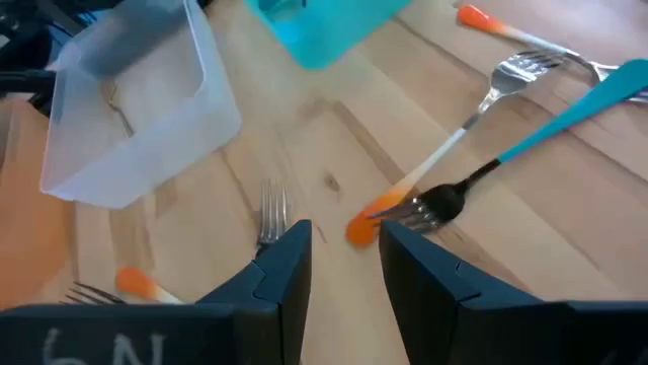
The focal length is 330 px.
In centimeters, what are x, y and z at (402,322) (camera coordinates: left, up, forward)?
(-2.2, -3.9, 8.9)

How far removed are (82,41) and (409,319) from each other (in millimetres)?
533

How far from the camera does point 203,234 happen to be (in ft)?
0.94

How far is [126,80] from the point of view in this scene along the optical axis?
459 mm

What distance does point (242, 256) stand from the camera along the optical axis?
0.864ft

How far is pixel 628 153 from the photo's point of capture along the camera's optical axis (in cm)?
19.3

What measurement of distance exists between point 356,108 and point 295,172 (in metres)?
0.08

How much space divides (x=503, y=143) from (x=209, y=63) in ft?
0.84

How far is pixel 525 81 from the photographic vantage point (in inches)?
8.71

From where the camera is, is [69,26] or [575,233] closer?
[575,233]

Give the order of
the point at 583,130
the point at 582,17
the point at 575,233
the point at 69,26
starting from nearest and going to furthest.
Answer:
the point at 575,233
the point at 583,130
the point at 582,17
the point at 69,26

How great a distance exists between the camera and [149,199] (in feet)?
1.09

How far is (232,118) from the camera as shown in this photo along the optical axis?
311 millimetres

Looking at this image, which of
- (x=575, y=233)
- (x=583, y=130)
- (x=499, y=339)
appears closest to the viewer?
(x=499, y=339)

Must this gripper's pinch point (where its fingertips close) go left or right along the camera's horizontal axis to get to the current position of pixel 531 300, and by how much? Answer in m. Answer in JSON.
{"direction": "right", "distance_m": 0.028}

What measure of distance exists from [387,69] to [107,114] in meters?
0.36

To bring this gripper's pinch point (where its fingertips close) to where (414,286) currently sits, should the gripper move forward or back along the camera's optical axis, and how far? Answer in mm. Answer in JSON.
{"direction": "back", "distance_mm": 29}

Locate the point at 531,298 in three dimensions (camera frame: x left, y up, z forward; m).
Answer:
(-0.039, -0.022, 0.060)

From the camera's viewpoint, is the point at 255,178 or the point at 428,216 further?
the point at 255,178

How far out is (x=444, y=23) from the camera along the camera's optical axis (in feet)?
0.95

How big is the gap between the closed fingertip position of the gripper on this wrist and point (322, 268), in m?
0.13

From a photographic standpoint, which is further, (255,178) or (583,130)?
(255,178)

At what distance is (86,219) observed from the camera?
1.176 feet

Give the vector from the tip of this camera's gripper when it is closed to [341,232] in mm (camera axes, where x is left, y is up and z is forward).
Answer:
(-4, -20, 131)

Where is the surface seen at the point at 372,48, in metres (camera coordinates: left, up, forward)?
(-0.047, 0.123, 0.310)

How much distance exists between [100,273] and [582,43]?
0.45 m

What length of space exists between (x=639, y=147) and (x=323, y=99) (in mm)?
223
